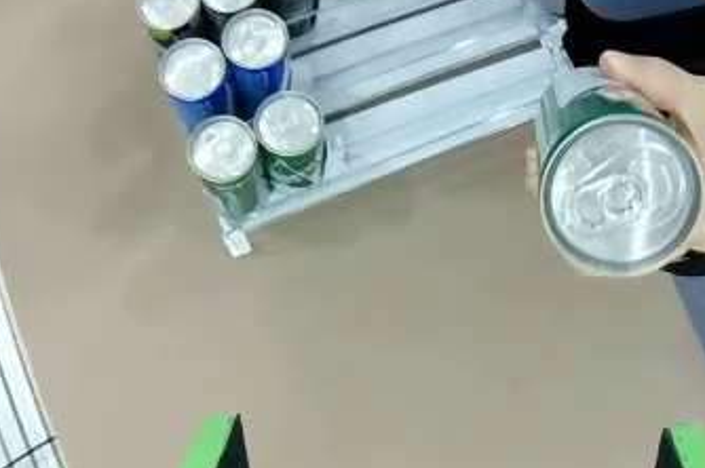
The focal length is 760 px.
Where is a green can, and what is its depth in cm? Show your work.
Pixel: (292, 133)
Edge pixels: (258, 139), (324, 139)
Apparent size = 324 − 258 = 66 px
Real size ≈ 4.9 cm
Distance = focal length × real size / apparent size = 760 × 4.9 / 66 = 56.4 cm
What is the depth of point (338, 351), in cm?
66.7
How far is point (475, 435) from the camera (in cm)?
66.7
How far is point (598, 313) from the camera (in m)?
0.704
